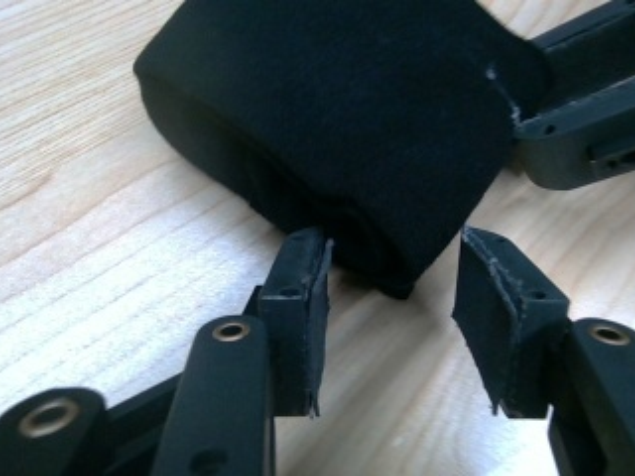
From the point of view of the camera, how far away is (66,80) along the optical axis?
0.142m

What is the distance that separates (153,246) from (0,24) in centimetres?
10.1

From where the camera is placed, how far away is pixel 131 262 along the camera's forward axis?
4.54 inches

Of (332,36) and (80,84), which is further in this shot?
(80,84)

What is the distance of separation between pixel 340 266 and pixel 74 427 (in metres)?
0.074

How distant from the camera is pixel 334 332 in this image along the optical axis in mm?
110

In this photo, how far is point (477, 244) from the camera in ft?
0.276

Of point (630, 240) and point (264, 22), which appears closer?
point (264, 22)

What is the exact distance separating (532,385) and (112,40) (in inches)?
6.35

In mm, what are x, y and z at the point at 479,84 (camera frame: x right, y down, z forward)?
(41, -39, 107)

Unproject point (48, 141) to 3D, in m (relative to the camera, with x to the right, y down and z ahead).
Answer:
(-0.078, -0.028, 0.131)

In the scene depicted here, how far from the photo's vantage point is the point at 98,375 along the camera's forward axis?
10.3 centimetres

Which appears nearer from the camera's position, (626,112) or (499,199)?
(626,112)

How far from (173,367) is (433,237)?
0.068 metres

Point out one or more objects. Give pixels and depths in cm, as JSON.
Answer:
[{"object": "cloth", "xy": [328, 129], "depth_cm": 9.8}]

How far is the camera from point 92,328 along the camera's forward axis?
0.353ft

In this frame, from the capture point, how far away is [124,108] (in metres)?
0.138

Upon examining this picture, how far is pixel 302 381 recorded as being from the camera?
0.072 metres
